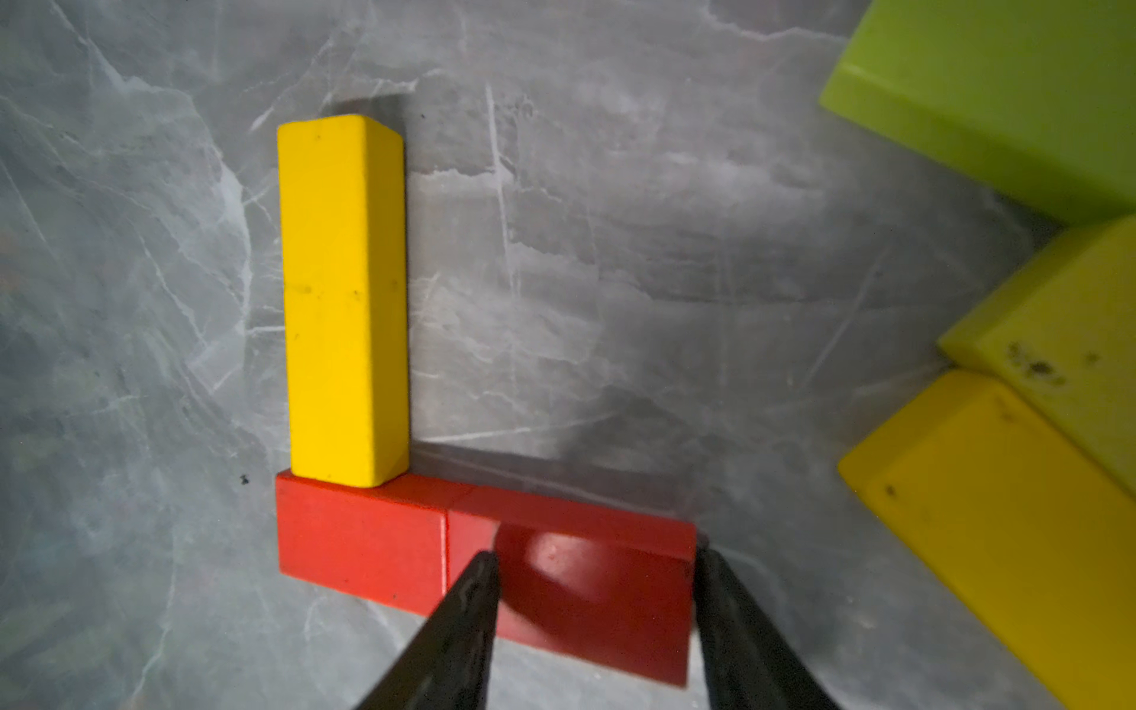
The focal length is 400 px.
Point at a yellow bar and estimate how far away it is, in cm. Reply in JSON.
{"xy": [344, 300], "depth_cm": 10.4}
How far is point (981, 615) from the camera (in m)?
0.070
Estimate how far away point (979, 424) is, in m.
0.069
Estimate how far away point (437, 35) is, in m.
0.107
